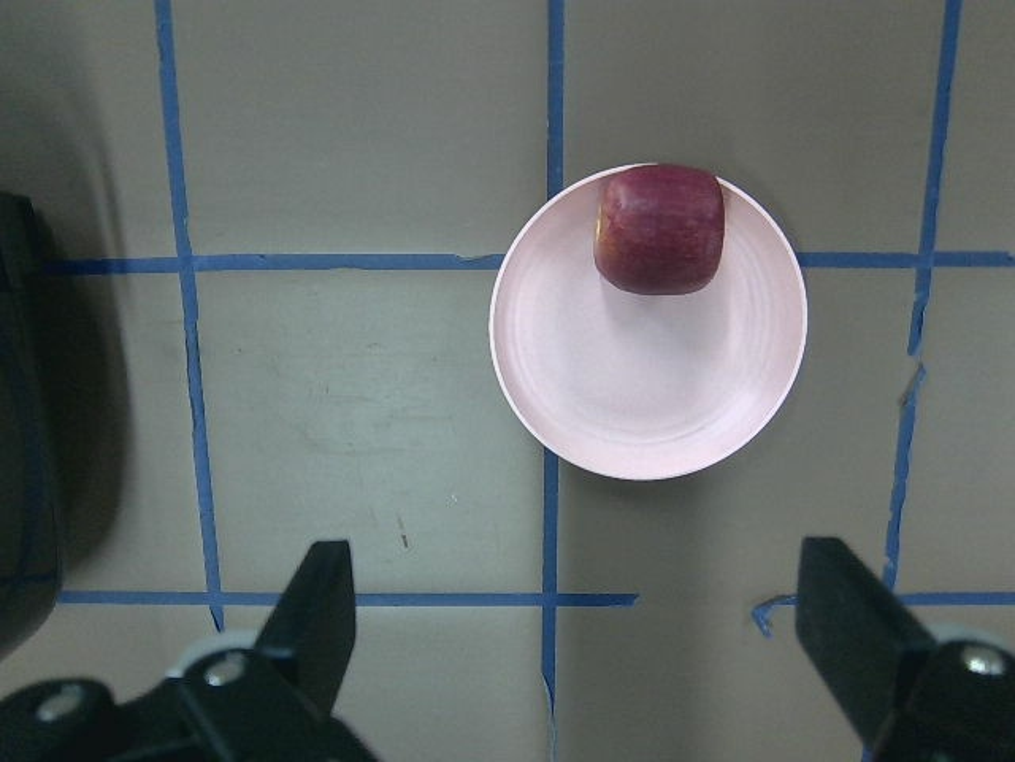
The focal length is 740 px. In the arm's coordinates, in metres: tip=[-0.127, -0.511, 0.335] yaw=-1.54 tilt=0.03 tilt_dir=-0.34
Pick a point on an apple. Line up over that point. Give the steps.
Apple: at (660, 223)
Going straight down, the gripper lands at: (544, 349)
Offset right in the image ≈ 0.061 m
Offset up in the image ≈ 0.076 m
Image right, in the arm's axes = (cos(yaw), sin(yaw)) = (cos(-1.54), sin(-1.54)) = (0.031, -1.000)
Image up, in the arm's axes = (-sin(yaw), cos(yaw)) = (1.000, 0.031)
Move = offset right × image right + offset up × image up = 0.061 × (0.031, -1.000) + 0.076 × (1.000, 0.031) = (0.078, -0.059) m
Target = tip + move = (-0.127, -0.511) + (0.078, -0.059) = (-0.049, -0.570) m
Length of the move = √(0.078² + (-0.059)²) = 0.098 m
Lined up before the move (within 0.02 m)? 0.098 ≥ 0.02, so no
